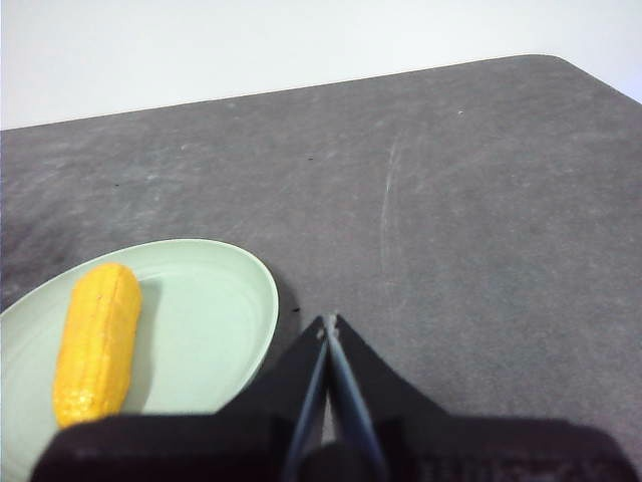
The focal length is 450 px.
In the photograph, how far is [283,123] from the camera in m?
0.624

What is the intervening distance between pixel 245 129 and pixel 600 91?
0.455 m

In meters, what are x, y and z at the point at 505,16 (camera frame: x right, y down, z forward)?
(0.271, -0.344, 0.700)

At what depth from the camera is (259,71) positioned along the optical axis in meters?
0.744

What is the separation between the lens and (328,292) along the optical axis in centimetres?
32.3

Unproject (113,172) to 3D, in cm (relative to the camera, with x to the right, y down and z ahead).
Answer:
(-26.6, -8.3, 56.1)

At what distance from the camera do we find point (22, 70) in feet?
2.427

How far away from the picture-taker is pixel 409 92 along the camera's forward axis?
25.90 inches

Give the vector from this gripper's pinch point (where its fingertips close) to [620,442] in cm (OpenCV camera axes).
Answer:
(13.5, 6.8, 7.5)

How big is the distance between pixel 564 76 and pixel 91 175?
2.080ft

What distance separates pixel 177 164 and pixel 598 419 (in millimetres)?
495

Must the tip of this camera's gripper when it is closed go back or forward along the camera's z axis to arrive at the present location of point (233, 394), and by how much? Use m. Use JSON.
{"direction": "forward", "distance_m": 0.116}

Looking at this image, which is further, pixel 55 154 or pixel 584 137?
pixel 55 154

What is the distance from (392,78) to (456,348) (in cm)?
56.5

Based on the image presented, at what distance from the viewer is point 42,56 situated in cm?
72.7

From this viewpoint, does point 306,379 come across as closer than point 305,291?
Yes

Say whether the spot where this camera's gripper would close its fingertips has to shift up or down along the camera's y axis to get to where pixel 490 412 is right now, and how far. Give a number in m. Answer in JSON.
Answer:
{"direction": "down", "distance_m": 0.062}

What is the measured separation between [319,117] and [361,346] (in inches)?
21.73

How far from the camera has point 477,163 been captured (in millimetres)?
450

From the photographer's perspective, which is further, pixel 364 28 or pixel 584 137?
pixel 364 28

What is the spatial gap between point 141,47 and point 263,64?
19.2 cm

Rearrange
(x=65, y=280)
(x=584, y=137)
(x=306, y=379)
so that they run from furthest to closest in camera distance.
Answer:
(x=584, y=137)
(x=65, y=280)
(x=306, y=379)

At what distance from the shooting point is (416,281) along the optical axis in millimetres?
319

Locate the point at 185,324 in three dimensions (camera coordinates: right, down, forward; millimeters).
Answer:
(-98, 58, 310)

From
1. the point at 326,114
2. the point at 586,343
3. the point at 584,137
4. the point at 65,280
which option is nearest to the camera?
the point at 586,343

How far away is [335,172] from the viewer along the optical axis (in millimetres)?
477

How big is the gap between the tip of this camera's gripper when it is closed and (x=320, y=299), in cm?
18.5
